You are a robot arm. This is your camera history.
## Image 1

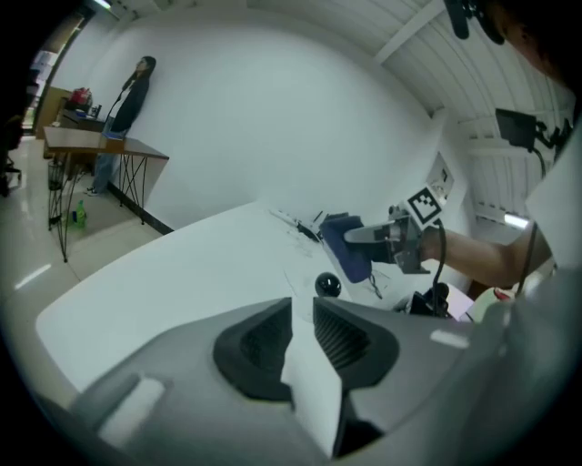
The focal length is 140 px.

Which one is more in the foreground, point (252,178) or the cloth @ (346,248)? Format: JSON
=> {"result": "cloth @ (346,248)"}
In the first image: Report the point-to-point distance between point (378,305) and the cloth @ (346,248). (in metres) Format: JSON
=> {"result_m": 1.529}
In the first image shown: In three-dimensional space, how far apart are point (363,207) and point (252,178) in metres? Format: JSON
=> {"result_m": 0.966}
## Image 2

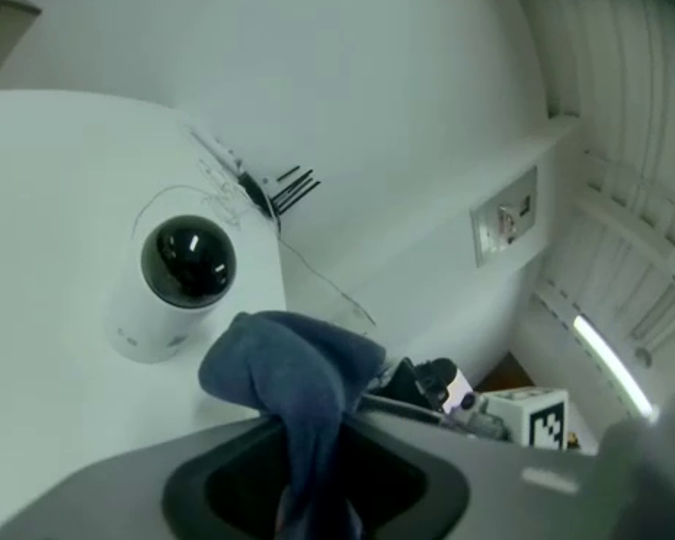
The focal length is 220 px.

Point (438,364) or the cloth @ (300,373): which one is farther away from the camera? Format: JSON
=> {"result": "point (438,364)"}
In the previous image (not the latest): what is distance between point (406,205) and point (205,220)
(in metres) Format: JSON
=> {"result_m": 0.529}
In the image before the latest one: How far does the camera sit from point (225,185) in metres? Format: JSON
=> {"result_m": 1.027}
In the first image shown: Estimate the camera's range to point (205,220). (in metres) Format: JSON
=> {"result_m": 0.400}
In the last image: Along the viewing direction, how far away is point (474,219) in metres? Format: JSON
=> {"result_m": 1.135}
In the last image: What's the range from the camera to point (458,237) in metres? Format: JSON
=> {"result_m": 1.175}
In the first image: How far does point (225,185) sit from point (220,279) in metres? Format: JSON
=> {"result_m": 1.013}
